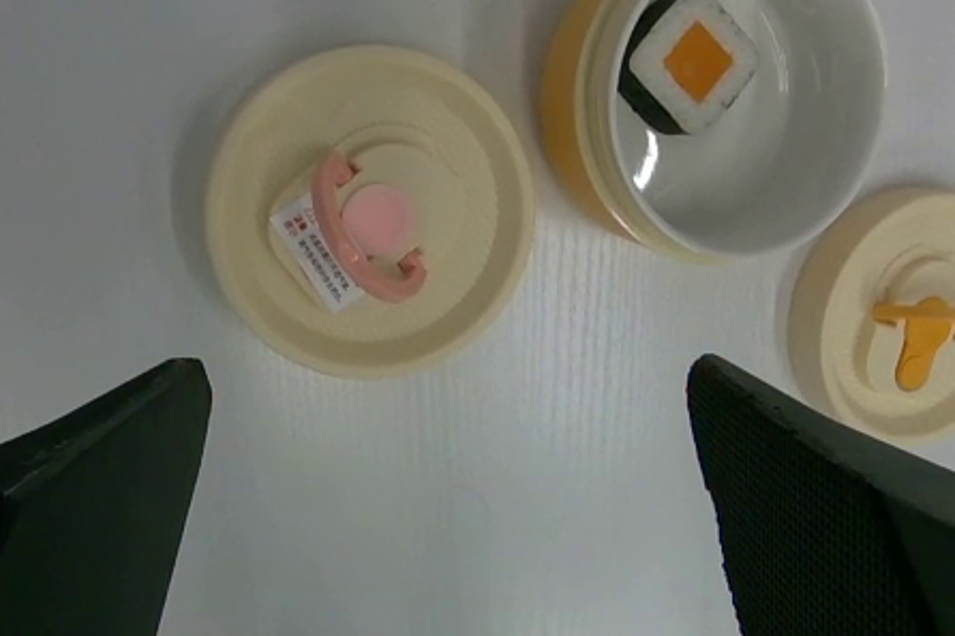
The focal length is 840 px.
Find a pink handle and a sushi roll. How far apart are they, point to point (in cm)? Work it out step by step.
Pink handle: pixel (335, 172), depth ~ 27.5 cm
Sushi roll: pixel (688, 56), depth ~ 28.7 cm
Offset across the image ~ 12.7 cm
Depth offset = 28.7 - 27.5 = 1.2 cm
Distance = sqrt(offset across the image**2 + depth offset**2) = sqrt(12.7**2 + 1.2**2) = 12.8 cm
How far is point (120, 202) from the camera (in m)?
0.276
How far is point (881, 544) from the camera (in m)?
0.082
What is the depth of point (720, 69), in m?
0.291
